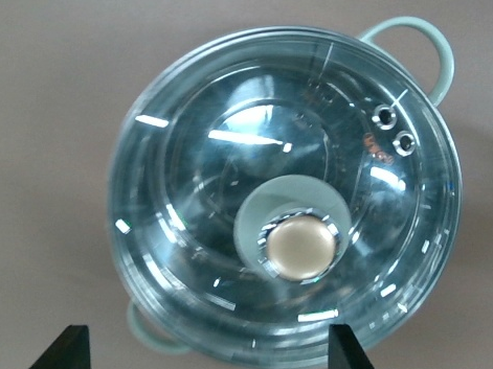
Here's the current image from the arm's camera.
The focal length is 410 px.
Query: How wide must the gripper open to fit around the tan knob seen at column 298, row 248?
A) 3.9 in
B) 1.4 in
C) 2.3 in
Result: B) 1.4 in
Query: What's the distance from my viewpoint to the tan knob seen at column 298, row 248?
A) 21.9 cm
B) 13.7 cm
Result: A) 21.9 cm
